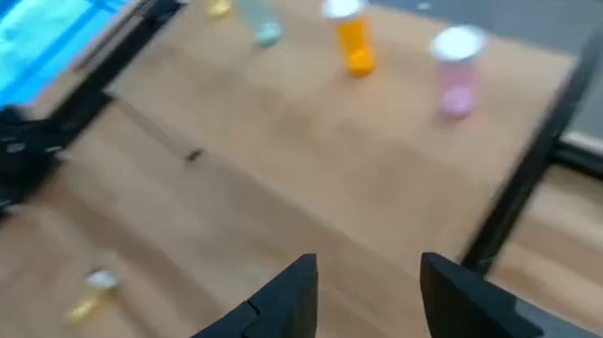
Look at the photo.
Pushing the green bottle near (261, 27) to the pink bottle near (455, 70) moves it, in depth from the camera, closer
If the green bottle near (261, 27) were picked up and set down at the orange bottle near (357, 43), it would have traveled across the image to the right.
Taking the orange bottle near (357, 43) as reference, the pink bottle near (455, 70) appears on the right side in the photo.
